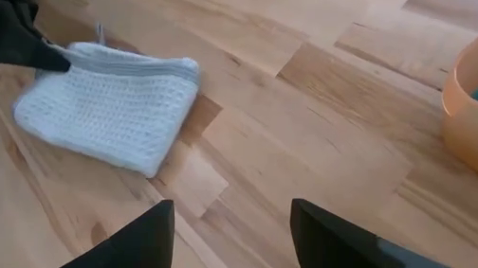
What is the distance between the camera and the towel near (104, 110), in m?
0.285 m.
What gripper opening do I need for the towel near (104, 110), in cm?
10.1 cm.
